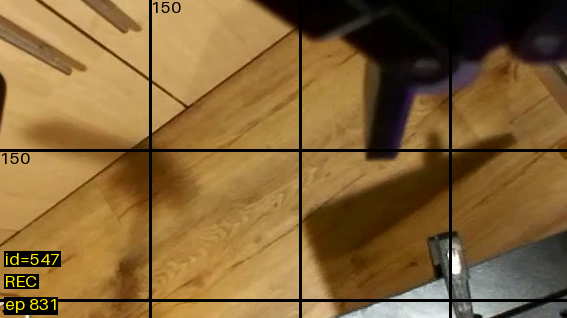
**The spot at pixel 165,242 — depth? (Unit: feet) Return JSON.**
{"result_ft": 4.7}

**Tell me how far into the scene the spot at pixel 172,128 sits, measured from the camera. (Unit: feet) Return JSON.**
{"result_ft": 4.8}

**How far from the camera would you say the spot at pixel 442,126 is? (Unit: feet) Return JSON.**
{"result_ft": 4.4}

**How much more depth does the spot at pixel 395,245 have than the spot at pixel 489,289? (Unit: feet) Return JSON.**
{"result_ft": 2.6}

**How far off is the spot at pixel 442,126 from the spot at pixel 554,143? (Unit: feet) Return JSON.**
{"result_ft": 0.7}

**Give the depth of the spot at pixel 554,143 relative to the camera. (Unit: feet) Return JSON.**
{"result_ft": 4.2}

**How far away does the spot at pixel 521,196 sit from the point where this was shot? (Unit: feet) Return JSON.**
{"result_ft": 4.2}

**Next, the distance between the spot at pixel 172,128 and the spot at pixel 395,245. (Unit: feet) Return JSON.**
{"result_ft": 1.8}

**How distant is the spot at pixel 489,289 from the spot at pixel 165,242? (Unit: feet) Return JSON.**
{"result_ft": 3.3}

